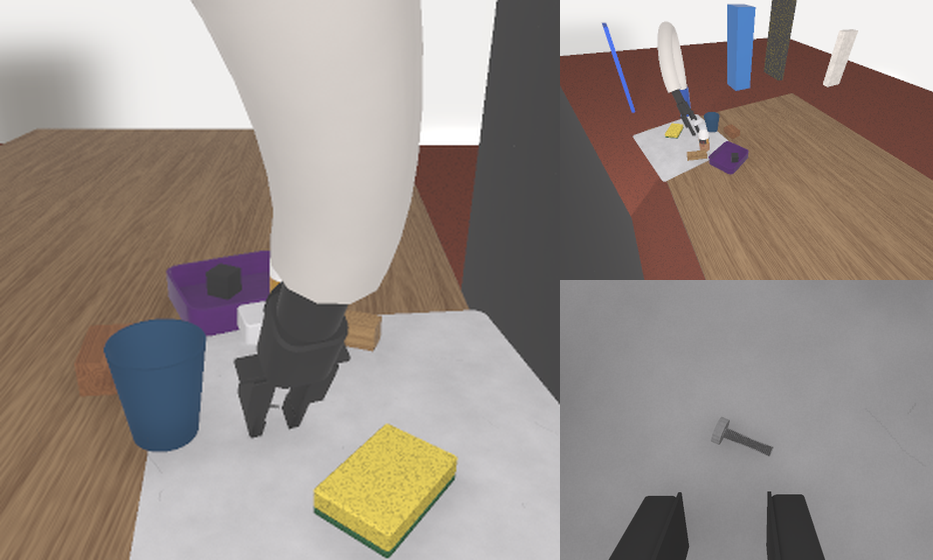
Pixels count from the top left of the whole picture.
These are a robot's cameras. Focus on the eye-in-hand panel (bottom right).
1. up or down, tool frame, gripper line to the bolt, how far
Up by 0.023 m
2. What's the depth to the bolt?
0.085 m
